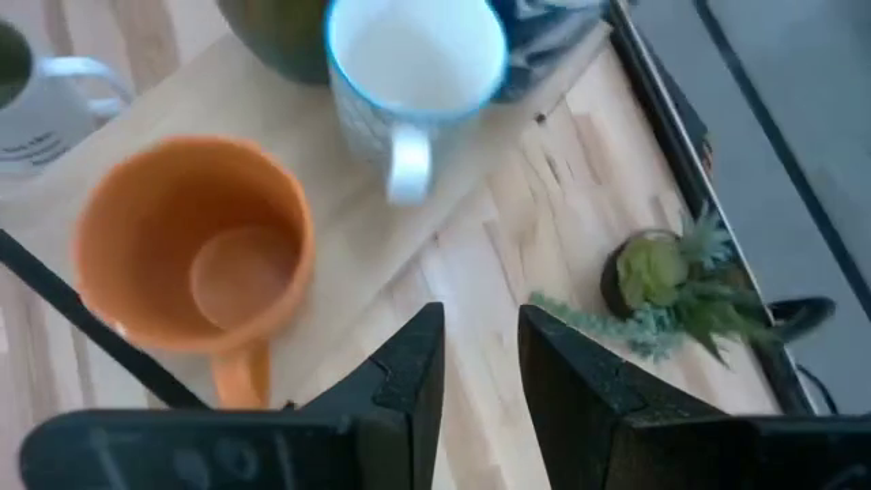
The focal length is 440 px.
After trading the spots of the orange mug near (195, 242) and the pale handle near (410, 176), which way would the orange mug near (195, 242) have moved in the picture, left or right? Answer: right
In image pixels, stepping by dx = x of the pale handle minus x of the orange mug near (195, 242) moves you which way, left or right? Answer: right
